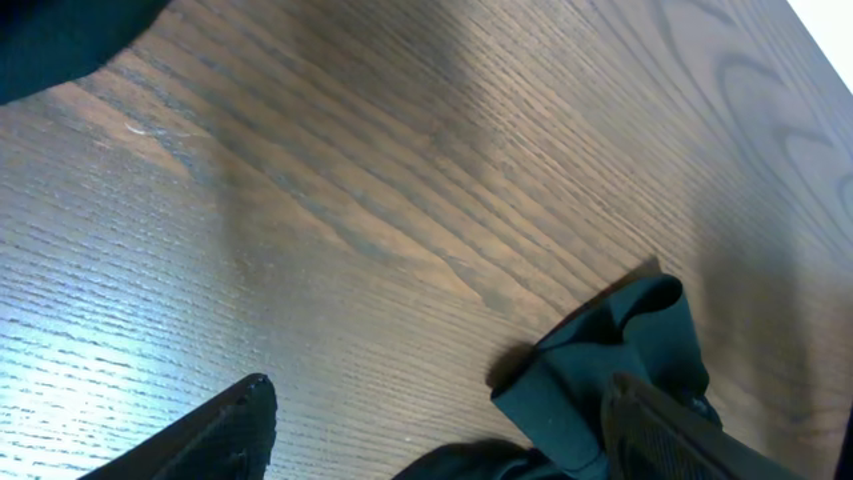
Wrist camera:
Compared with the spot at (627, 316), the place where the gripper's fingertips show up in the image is lower.
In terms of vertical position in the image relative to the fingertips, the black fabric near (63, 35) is further up.
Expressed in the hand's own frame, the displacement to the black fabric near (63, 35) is 12 cm left, 7 cm up and 9 cm forward.
